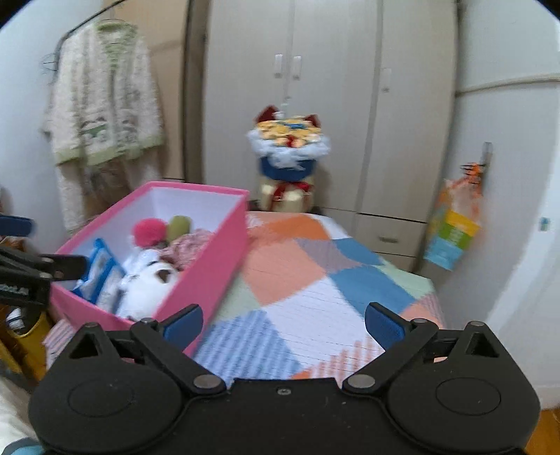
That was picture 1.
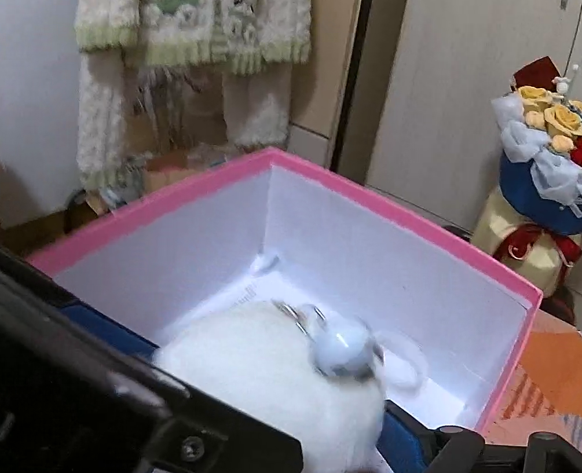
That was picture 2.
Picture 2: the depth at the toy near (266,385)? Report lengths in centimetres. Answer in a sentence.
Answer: The range from the camera to the toy near (266,385) is 11.3 centimetres.
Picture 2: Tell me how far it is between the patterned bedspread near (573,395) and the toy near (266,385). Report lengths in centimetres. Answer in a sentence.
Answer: The patterned bedspread near (573,395) and the toy near (266,385) sit about 34.8 centimetres from each other.
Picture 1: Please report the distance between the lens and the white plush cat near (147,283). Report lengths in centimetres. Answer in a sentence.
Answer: In camera coordinates, the white plush cat near (147,283) has a depth of 28.7 centimetres.
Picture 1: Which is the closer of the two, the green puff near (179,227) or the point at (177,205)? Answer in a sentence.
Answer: Of the green puff near (179,227) and the point at (177,205), the lower depth value goes to the green puff near (179,227).
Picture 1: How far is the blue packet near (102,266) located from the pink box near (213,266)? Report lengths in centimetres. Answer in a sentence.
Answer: The blue packet near (102,266) and the pink box near (213,266) sit about 17.7 centimetres from each other.
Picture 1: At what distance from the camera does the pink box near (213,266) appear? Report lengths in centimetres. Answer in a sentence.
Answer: Relative to the camera, the pink box near (213,266) sits at a depth of 31.8 centimetres.
